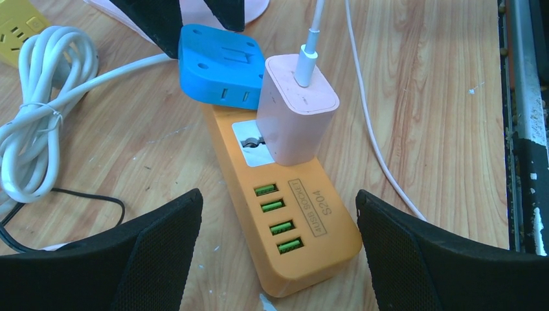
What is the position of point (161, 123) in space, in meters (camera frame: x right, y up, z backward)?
(-0.101, 0.030, -0.238)

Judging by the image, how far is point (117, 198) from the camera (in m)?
0.207

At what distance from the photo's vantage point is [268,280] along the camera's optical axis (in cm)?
13.1

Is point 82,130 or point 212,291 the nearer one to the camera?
point 212,291

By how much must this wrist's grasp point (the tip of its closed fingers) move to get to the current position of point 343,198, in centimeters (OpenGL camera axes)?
(4.1, -0.7, -2.9)

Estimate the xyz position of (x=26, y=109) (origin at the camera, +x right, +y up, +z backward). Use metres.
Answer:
(-0.201, 0.039, -0.220)

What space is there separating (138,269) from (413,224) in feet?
0.292

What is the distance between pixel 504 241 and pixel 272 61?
0.157 m

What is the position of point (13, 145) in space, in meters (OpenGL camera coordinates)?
(-0.190, 0.009, -0.198)

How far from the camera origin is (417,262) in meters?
0.081

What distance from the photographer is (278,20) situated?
280 millimetres

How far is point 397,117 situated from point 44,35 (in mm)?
315

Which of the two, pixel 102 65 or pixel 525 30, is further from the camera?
pixel 102 65

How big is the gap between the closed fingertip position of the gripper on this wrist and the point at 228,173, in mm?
32

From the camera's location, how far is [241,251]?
173mm

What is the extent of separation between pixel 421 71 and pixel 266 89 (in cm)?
14.4

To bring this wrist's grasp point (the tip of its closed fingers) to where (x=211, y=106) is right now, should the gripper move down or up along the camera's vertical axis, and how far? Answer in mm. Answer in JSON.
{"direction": "up", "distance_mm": 50}

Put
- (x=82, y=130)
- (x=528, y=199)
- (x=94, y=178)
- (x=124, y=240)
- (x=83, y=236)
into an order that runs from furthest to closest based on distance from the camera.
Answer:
(x=82, y=130) → (x=94, y=178) → (x=83, y=236) → (x=528, y=199) → (x=124, y=240)

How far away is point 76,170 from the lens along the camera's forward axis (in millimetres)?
228

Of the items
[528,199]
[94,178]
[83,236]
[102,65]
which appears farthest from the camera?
[102,65]

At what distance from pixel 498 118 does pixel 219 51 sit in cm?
18.9

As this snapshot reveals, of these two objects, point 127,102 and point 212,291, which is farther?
point 127,102

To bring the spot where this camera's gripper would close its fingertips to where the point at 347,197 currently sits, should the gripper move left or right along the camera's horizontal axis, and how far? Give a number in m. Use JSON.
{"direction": "right", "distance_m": 0.044}

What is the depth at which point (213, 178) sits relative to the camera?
20.2 centimetres

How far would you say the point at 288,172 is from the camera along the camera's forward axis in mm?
151

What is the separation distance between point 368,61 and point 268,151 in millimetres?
133

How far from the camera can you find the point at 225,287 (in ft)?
0.538
